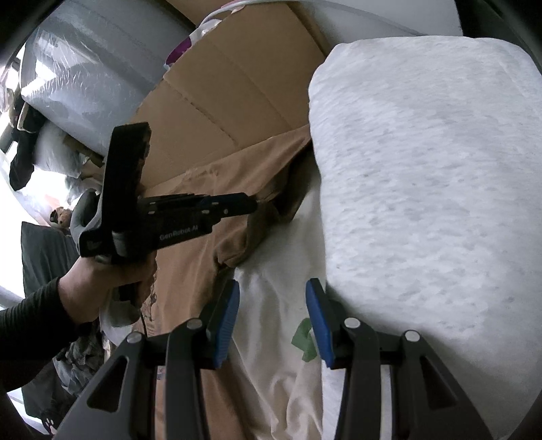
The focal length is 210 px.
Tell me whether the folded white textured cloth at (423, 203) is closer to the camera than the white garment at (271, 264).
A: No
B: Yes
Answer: B: Yes
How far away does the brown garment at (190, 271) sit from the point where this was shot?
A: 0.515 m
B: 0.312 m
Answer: B: 0.312 m
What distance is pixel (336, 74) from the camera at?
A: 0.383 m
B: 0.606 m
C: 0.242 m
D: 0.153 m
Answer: D: 0.153 m
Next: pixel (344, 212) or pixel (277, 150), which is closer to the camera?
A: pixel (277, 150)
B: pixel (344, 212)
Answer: B: pixel (344, 212)
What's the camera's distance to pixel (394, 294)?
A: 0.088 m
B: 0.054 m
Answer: A: 0.088 m
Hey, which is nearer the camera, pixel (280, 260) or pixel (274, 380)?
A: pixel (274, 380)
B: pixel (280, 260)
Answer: A: pixel (274, 380)
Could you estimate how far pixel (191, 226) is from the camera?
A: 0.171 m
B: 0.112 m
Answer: A: 0.171 m
